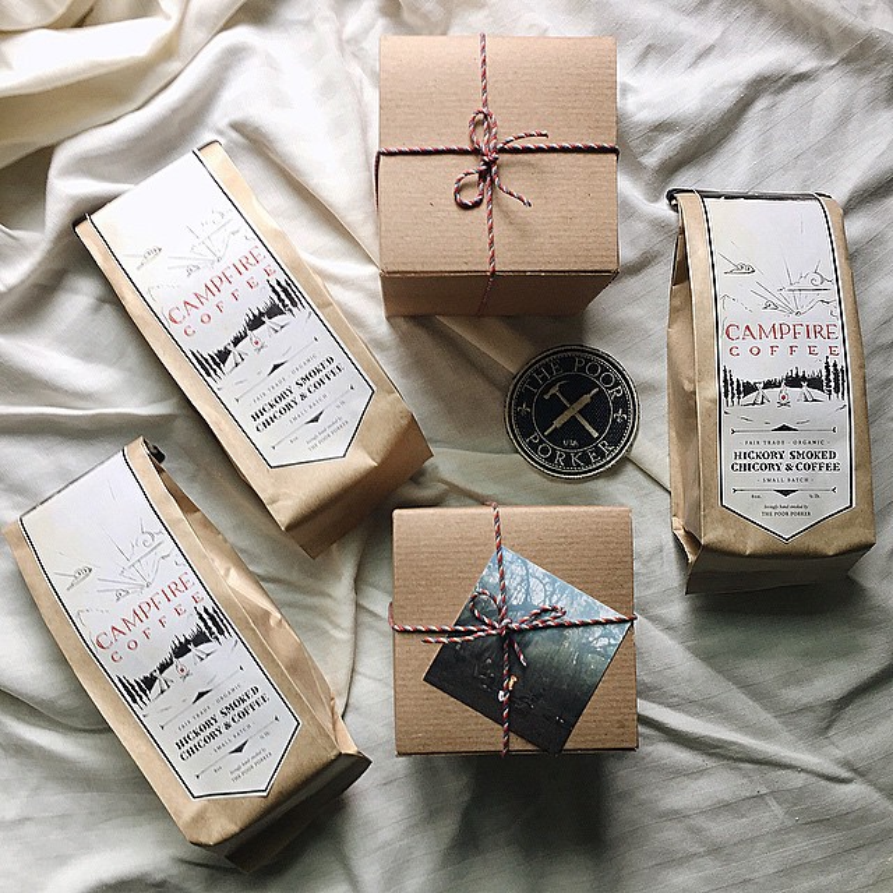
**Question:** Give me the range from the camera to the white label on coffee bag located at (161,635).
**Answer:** 29.3 in.

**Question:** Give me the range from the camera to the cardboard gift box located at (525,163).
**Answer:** 29.5 in.

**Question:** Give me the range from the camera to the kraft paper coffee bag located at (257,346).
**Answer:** 29.9 in.

